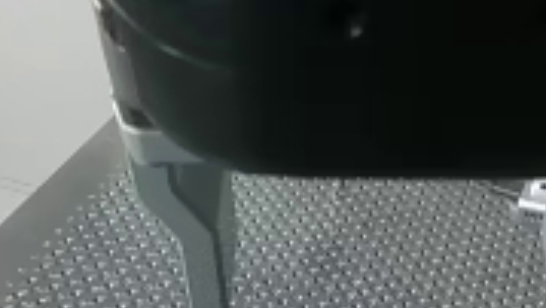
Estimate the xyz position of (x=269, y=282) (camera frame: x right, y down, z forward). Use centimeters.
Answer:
(-0.3, 11.1, 79.9)

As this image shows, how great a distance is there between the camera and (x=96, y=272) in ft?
2.592

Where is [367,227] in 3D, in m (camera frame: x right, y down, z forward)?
(0.090, 0.070, 0.879)

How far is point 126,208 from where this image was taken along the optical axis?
870mm

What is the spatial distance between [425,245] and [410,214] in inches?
2.03

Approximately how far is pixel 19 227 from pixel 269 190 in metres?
0.238

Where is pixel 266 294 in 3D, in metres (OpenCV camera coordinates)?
(-0.005, 0.120, 0.785)

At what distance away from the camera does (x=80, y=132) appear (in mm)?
1928

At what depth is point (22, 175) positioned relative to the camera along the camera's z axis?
2.046 m

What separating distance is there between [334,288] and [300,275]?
1.26 inches

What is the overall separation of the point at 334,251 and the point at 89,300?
0.733ft

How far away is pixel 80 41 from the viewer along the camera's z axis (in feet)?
5.950

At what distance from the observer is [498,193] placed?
950 millimetres

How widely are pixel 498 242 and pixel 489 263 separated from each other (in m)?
0.038

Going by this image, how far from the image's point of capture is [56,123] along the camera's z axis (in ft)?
6.353

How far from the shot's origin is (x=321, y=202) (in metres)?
0.908

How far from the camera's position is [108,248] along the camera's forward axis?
0.818 meters
